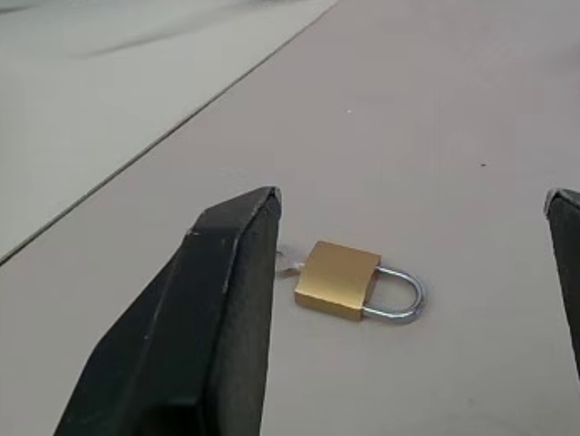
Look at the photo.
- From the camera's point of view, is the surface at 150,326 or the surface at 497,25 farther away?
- the surface at 497,25
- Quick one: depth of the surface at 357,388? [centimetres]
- 20cm
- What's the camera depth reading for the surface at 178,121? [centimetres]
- 28cm
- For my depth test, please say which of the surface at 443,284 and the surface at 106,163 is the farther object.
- the surface at 106,163
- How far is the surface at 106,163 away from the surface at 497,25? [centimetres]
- 20cm
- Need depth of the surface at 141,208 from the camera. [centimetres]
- 25cm
